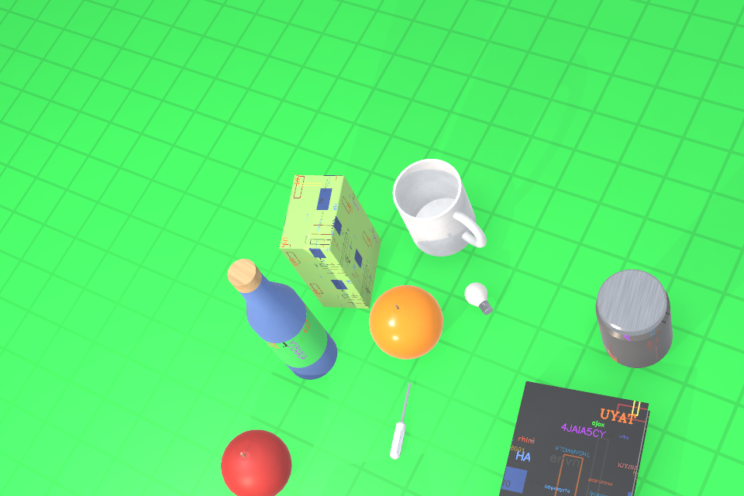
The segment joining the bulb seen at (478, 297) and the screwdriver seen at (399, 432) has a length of 0.2 m.
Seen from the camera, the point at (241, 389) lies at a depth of 1.3 m.
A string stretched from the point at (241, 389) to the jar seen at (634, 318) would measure 0.5 m.
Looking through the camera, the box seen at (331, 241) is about 1.2 m away.
